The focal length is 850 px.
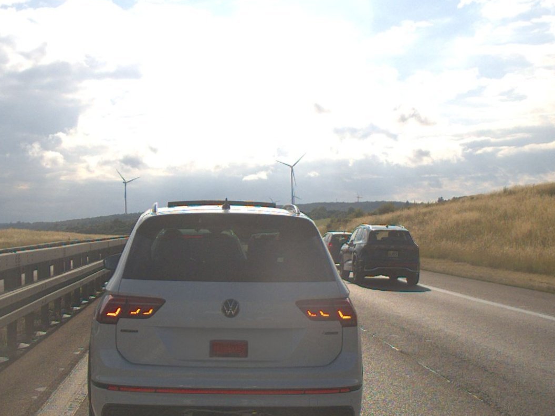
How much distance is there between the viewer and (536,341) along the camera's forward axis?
12.0m

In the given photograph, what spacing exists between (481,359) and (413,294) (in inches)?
412

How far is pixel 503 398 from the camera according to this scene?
25.4ft

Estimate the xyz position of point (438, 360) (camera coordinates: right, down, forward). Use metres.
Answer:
(1.91, 1.75, 10.32)

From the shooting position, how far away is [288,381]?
5.25m

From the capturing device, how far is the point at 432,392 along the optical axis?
26.3 feet

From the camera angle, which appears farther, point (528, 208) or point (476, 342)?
point (528, 208)

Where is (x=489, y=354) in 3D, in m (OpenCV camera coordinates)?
(2.60, 1.72, 10.68)

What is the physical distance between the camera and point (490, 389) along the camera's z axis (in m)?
8.34

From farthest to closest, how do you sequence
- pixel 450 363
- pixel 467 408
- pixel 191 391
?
1. pixel 450 363
2. pixel 467 408
3. pixel 191 391

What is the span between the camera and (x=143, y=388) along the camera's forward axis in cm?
495

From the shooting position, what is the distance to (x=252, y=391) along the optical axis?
16.8 feet

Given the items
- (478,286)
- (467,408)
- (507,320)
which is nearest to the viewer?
(467,408)

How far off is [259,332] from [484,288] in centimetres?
1932

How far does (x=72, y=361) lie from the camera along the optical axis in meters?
9.43

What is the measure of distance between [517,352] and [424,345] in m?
1.16

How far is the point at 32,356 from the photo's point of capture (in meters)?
10.0

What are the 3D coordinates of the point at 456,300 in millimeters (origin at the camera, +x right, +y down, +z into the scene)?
(3924, 1954, 19043)

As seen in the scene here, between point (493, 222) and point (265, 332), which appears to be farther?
point (493, 222)

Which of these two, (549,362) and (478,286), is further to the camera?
(478,286)

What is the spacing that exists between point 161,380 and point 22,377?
4.00 meters

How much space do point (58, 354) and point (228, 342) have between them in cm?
547

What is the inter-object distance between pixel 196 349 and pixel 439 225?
201 ft
